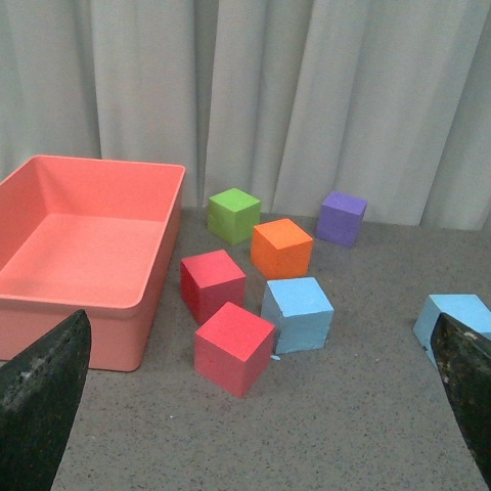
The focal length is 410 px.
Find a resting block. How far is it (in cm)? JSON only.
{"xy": [297, 306], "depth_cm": 44.1}
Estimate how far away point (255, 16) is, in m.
0.570
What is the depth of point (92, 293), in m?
0.533
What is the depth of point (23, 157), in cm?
74.9
